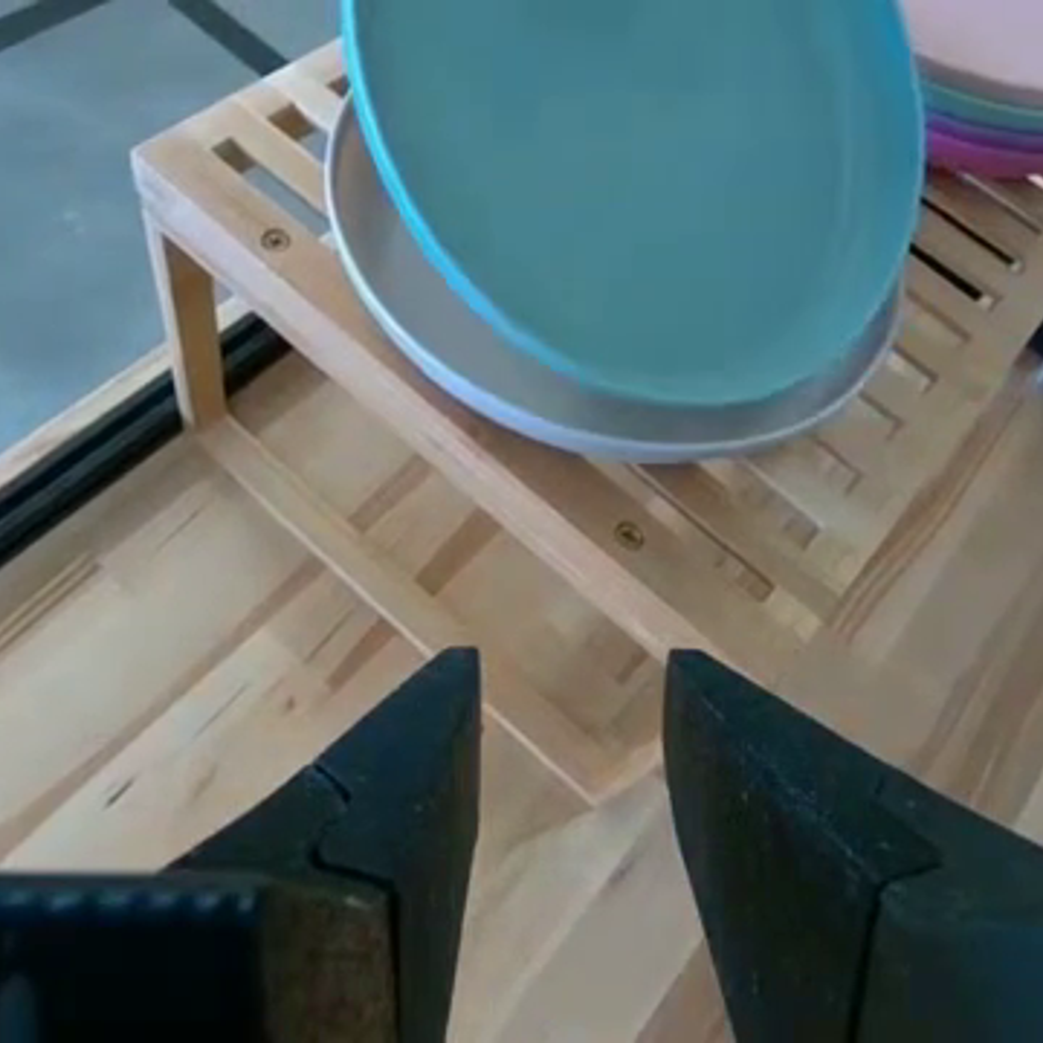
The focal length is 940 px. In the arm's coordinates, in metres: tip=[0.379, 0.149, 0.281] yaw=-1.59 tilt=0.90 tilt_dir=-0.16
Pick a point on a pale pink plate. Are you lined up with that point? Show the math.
Pale pink plate: pixel (1035, 53)
Going straight down, the gripper lands at: (399, 963)
Error right in the image: about 0.188 m
Error up in the image: about 0.268 m
Image right, in the arm's axes = (cos(yaw), sin(yaw)) = (cos(-1.59), sin(-1.59)) = (-0.019, -1.000)
Image up, in the arm's axes = (-sin(yaw), cos(yaw)) = (1.000, -0.019)
Move = error right * image right + error up * image up = 0.188 * (-0.019, -1.000) + 0.268 * (1.000, -0.019) = (0.264, -0.193) m
Goal = tip + move = (0.379, 0.149) + (0.264, -0.193) = (0.643, -0.044) m
Distance to move = sqrt(0.264^2 + (-0.193)^2) = 0.327 m
Lined up (within 0.02 m)? 0.327 >= 0.02, so no
